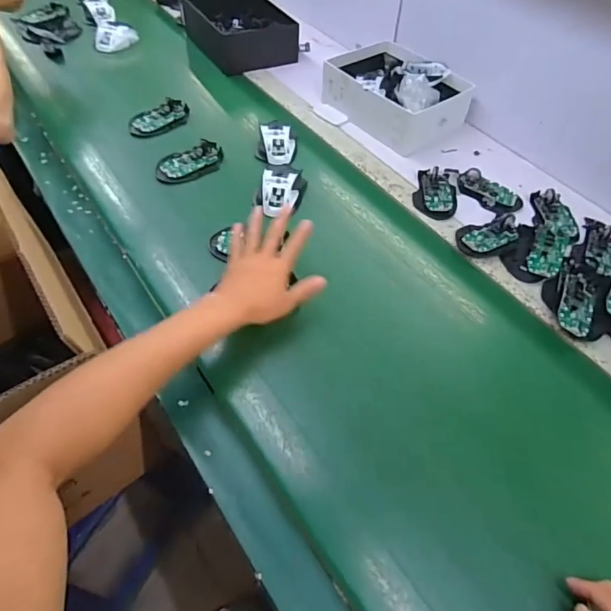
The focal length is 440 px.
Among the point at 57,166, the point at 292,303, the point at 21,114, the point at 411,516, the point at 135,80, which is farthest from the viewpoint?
the point at 135,80

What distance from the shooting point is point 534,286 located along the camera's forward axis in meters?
0.612

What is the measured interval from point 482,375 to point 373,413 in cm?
16.7

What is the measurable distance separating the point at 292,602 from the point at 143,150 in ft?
2.243

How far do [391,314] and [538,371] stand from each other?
200 millimetres

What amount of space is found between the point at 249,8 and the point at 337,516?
107.6 centimetres

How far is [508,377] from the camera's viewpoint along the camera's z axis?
55.4cm

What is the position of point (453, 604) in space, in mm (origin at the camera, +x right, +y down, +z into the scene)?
(188, 368, 578)

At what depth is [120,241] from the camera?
0.648m

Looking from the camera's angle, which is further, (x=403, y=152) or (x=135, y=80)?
(x=135, y=80)

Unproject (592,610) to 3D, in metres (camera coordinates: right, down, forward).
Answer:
(0.244, 0.254, 0.381)

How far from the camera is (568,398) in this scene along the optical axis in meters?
0.528

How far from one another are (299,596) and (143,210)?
0.544 meters

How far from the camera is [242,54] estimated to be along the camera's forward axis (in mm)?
937

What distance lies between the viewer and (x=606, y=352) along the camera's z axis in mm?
548

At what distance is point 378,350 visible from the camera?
2.083ft

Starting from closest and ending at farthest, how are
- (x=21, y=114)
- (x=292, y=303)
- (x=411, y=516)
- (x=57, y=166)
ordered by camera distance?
(x=292, y=303), (x=411, y=516), (x=57, y=166), (x=21, y=114)

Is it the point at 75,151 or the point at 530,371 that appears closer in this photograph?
the point at 530,371

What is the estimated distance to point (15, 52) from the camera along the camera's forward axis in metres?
0.894

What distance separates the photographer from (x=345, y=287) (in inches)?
24.98

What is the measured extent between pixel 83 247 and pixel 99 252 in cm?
2.2

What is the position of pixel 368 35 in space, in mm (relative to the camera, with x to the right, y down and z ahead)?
(192, -818, 1250)

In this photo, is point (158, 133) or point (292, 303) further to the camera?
point (158, 133)
